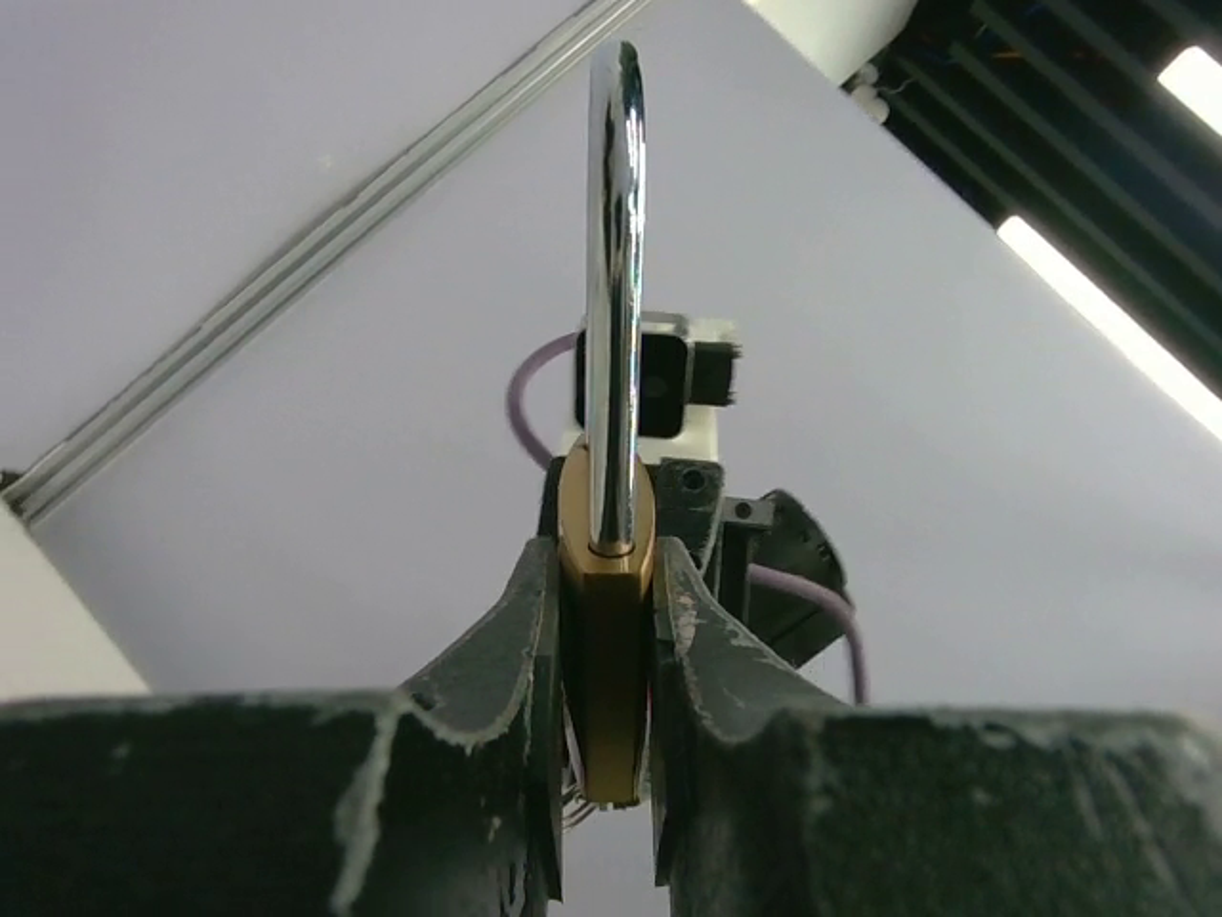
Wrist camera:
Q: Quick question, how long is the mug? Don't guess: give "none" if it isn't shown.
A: none
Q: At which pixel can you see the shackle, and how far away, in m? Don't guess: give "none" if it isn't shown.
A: x=611, y=287, 0.100 meters
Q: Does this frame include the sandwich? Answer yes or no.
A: no
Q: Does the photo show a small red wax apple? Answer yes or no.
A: no
